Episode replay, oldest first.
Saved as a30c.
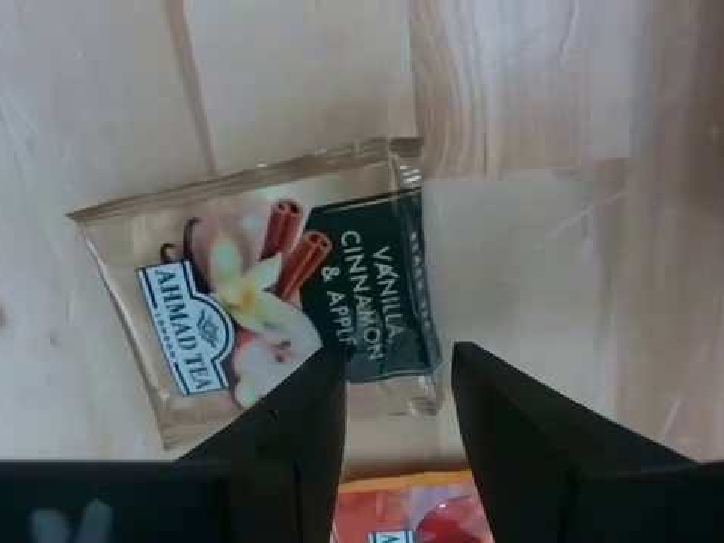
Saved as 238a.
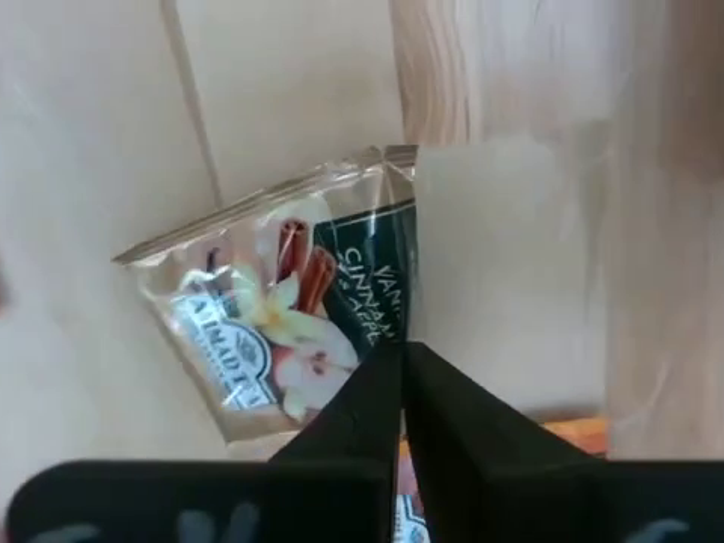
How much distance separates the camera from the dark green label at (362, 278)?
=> 11.4 cm
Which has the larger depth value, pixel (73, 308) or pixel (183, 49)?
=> pixel (73, 308)
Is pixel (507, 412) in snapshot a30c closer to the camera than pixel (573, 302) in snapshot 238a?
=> yes
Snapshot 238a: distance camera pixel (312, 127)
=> 11.1 cm
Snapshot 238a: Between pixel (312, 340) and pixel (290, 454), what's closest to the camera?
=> pixel (290, 454)
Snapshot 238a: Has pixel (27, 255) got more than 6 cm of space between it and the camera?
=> yes
